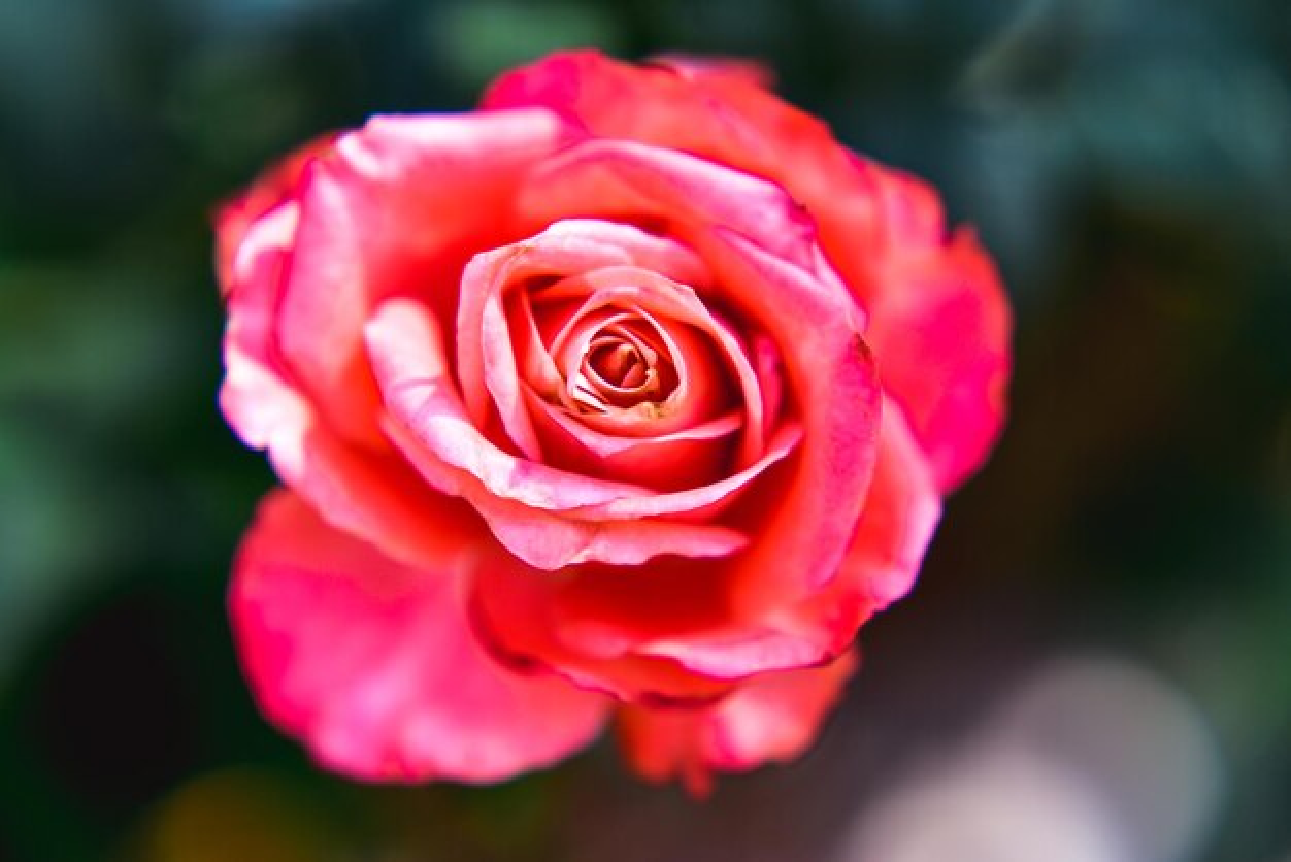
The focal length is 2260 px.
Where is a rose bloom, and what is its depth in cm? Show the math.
Position in the image: (590, 423)
Edges: (232, 597), (974, 238)
Apparent size = √((974 − 232)² + (597 − 238)²) = 824 px
Physical size ≈ 9.5 cm
Distance from the camera = focal length × physical size ÷ apparent size = 2260 × 9.5 ÷ 824 = 26.1 cm
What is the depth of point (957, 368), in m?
0.278
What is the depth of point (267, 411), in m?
0.263
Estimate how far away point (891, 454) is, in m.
0.262
